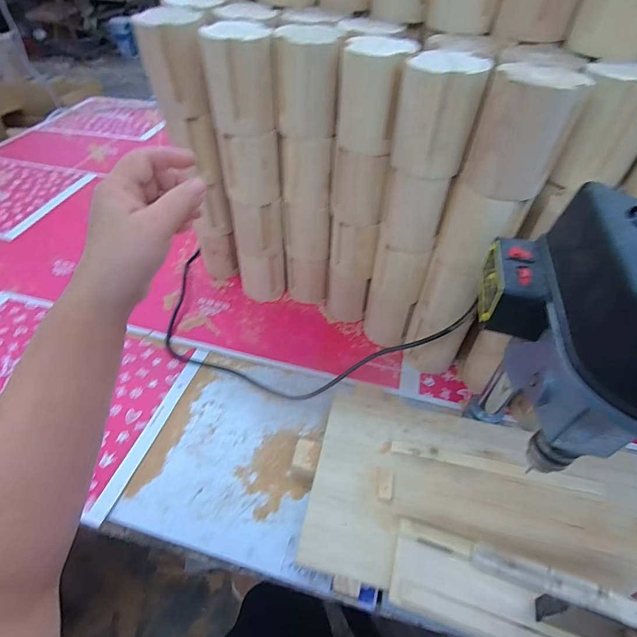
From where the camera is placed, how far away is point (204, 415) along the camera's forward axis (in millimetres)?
524

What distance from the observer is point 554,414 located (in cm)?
27.5

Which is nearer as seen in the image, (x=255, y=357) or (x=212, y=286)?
(x=255, y=357)

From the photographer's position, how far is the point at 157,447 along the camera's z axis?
1.604 ft

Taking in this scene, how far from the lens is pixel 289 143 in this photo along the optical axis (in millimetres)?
483

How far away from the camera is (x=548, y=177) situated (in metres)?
0.377

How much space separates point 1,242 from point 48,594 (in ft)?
2.703

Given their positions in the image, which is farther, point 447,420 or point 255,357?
point 255,357

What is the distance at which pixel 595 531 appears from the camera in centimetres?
41.0

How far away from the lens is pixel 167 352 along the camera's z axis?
0.594m

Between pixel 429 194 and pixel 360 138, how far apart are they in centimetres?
10.2

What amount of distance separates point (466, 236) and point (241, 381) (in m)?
0.368

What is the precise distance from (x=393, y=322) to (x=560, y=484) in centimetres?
29.2

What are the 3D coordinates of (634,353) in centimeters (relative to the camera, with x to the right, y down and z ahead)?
(16.7, 1.8, 19.8)

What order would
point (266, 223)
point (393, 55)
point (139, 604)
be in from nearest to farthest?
point (393, 55)
point (266, 223)
point (139, 604)

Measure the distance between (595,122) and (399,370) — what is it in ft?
1.241

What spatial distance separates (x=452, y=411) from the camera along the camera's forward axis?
54.0cm

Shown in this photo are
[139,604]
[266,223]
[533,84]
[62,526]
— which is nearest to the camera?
[62,526]

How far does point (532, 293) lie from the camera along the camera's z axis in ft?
0.915

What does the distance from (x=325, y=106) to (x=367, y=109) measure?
0.192ft

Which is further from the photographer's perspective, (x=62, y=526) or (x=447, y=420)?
(x=447, y=420)

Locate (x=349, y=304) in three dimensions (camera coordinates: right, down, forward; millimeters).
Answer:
(52, -24, 634)

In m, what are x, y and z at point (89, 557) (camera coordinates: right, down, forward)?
(-0.577, 0.601, 0.943)
